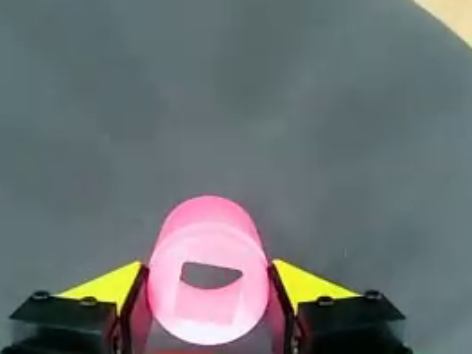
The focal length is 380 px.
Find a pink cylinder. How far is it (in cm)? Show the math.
Pixel: (183, 311)
Edges: (149, 270), (266, 270)
Size in the image = 266 - 149 = 117 px
Real size: about 3.5 cm
Depth = focal length * real size / size in the image = 380 * 3.5 / 117 = 11.4 cm
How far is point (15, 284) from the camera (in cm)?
20.2
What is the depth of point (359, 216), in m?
0.210
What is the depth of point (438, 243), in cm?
20.9
